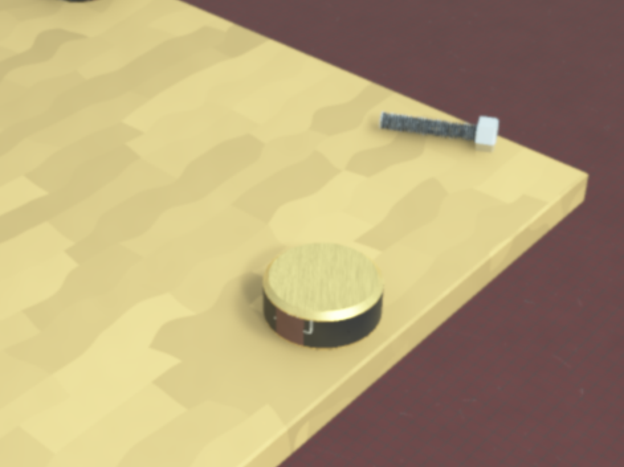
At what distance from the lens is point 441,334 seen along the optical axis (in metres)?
2.064

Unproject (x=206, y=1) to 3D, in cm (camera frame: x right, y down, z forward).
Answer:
(-23.9, -52.2, 294.2)

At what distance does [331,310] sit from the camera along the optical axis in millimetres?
885

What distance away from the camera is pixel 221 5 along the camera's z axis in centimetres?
292.8

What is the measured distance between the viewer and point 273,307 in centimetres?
89.8

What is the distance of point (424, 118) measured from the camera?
111.0cm

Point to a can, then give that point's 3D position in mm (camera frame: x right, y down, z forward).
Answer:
(322,295), at (7, 43, 897)

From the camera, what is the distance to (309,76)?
119.8 cm

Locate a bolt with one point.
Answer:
(444, 128)

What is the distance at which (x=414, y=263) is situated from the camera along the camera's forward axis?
0.982 metres

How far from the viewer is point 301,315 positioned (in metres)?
0.884
